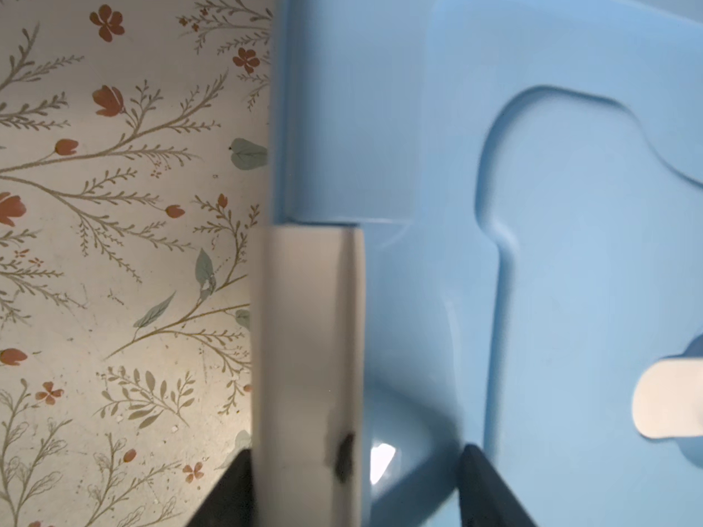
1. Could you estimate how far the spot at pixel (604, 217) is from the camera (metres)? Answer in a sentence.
In this image, the depth of the spot at pixel (604, 217) is roughly 0.104 meters.
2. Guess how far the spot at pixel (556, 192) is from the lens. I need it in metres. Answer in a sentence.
The distance between the lens and the spot at pixel (556, 192) is 0.098 meters.
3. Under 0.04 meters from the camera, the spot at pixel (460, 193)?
No
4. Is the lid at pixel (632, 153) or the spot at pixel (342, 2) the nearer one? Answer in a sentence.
The nearer to the camera, of the lid at pixel (632, 153) and the spot at pixel (342, 2), is the spot at pixel (342, 2).
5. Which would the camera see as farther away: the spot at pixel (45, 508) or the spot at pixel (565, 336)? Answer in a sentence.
Of the spot at pixel (45, 508) and the spot at pixel (565, 336), the one with the larger depth is the spot at pixel (45, 508).
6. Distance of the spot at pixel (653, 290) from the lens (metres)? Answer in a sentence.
Seen from the camera, the spot at pixel (653, 290) lies at a depth of 0.113 meters.
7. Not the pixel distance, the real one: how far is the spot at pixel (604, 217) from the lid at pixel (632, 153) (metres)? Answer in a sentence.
From the spot at pixel (604, 217) to the lid at pixel (632, 153) it is 0.019 meters.
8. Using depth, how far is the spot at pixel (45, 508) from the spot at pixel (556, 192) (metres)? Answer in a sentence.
As the crow flies, the spot at pixel (45, 508) to the spot at pixel (556, 192) is 0.298 meters.
